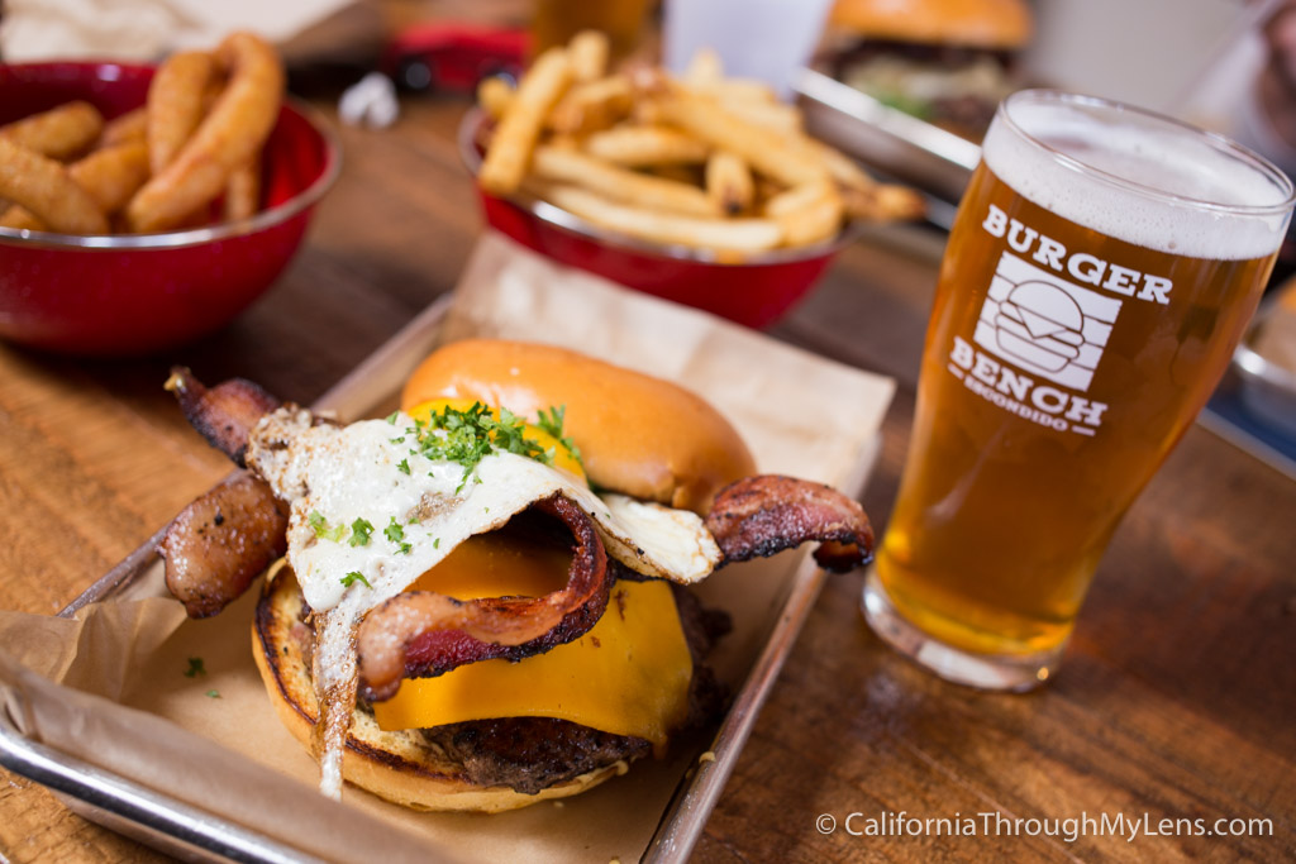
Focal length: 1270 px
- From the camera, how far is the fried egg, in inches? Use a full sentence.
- The estimated depth of the fried egg from the camera is 11.0 inches.
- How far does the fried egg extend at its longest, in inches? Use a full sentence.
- The true length of the fried egg, not its pixel size, is 4.2 inches.
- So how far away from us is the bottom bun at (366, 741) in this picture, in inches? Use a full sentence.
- From the viewpoint of this photo, the bottom bun at (366, 741) is 10.8 inches away.
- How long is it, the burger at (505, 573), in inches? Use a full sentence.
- Measured along its longest side, the burger at (505, 573) is about 6.0 inches.
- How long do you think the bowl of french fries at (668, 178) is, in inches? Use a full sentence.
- Physically, the bowl of french fries at (668, 178) is about 6.6 inches in length.
